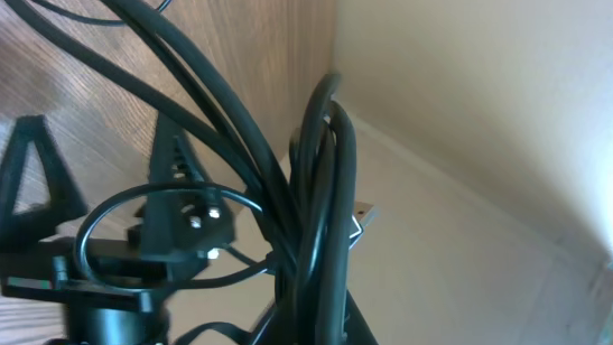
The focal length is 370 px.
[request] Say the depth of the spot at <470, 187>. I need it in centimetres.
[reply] Around 83.3 centimetres.
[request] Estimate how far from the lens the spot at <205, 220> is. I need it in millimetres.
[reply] Around 210 millimetres.
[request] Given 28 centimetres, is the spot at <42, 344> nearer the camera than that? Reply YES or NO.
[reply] NO.
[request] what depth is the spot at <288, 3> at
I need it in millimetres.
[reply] Around 483 millimetres.
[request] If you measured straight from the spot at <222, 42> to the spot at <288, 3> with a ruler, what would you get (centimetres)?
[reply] Around 12.8 centimetres.
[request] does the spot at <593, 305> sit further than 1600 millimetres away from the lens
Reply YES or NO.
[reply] NO.
